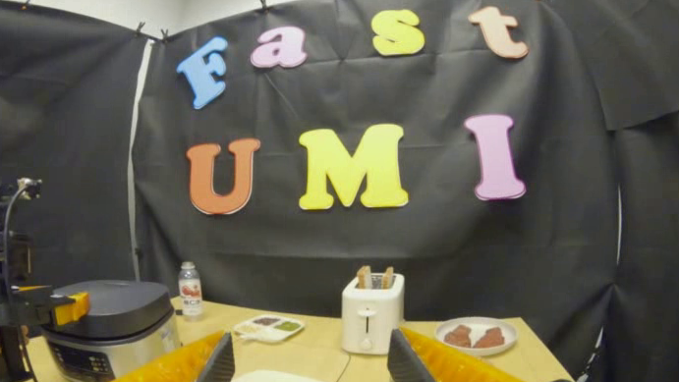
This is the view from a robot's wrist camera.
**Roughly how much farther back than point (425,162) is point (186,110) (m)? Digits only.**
0.211

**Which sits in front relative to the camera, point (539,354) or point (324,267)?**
point (539,354)

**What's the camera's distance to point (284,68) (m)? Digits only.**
1.118

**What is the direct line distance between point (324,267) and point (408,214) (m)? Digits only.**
0.320

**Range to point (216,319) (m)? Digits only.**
0.767

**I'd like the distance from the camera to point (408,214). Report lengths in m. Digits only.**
0.932

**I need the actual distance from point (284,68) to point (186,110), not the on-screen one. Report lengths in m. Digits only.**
0.456

